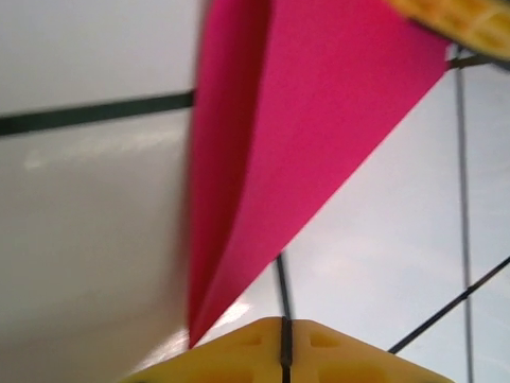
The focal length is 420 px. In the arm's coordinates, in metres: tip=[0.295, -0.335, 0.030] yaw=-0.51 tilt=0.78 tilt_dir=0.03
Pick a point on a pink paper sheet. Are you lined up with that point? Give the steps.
Pink paper sheet: at (312, 67)
Going straight down, the gripper lands at: (235, 311)
Offset right in the picture ~ 0.022 m
Offset up in the picture ~ 0.065 m
Picture right, in the arm's axes = (cos(yaw), sin(yaw)) = (cos(-0.51), sin(-0.51)) = (0.873, -0.488)
Picture up, in the arm's axes = (-sin(yaw), cos(yaw)) = (0.488, 0.873)
Move = offset right * picture right + offset up * picture up = 0.022 * (0.873, -0.488) + 0.065 * (0.488, 0.873) = (0.051, 0.046) m
Goal = tip + move = (0.295, -0.335) + (0.051, 0.046) = (0.346, -0.289) m
Distance to move = sqrt(0.051**2 + 0.046**2) = 0.069 m
Lined up (within 0.02 m)? 0.069 >= 0.02, so no
